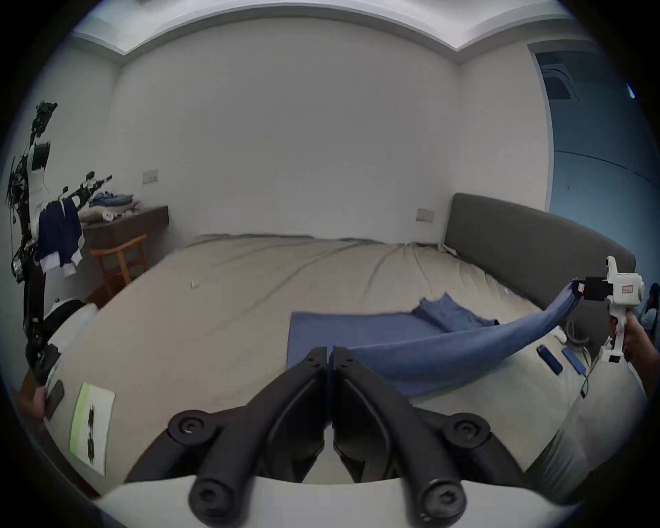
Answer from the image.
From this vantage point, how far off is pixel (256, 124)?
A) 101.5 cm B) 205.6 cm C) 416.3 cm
A)

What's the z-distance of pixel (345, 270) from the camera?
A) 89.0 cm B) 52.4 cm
A)

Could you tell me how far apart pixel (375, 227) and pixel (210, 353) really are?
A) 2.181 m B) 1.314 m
B)

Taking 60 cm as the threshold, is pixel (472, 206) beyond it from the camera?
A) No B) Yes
B)

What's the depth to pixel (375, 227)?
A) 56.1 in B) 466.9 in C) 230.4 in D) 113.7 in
A)

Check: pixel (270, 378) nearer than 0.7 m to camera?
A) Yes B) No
A)

